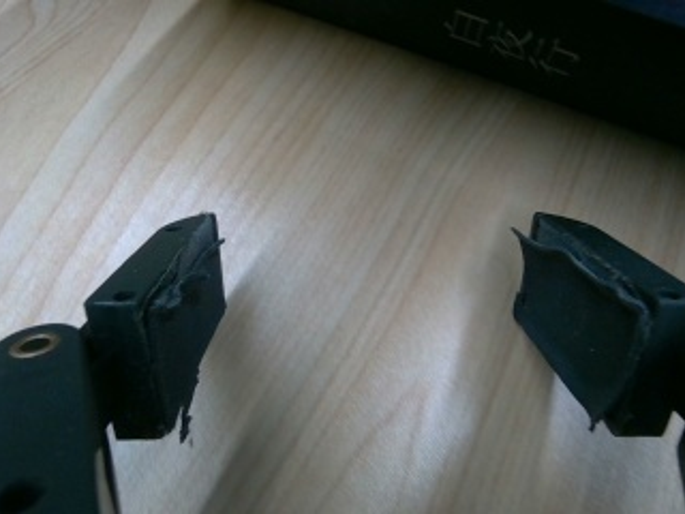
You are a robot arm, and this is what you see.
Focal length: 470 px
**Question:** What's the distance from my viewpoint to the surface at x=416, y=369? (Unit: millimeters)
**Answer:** approx. 99 mm

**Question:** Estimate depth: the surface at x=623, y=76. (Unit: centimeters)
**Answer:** approx. 11.1 cm

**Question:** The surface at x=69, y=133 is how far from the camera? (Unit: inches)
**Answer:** approx. 4.9 in

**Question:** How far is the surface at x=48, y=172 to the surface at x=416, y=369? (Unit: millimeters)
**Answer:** approx. 105 mm

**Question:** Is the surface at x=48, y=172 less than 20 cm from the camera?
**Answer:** yes

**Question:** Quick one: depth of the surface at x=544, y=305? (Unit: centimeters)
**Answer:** approx. 8.6 cm

